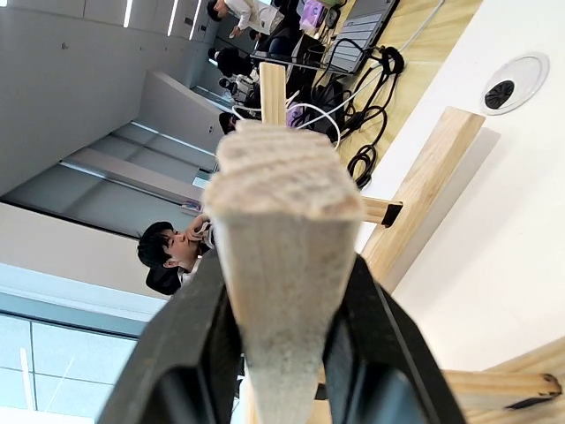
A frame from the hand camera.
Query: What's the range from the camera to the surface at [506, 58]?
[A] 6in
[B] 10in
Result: B
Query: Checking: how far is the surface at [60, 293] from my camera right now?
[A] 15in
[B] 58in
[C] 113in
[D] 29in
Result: B
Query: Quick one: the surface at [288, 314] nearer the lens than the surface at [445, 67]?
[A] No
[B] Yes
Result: B
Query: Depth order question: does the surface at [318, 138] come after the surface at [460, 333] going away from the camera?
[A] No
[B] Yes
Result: A
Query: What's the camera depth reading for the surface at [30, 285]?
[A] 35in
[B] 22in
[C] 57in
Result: C
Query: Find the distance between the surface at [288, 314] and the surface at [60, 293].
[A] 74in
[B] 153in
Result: A
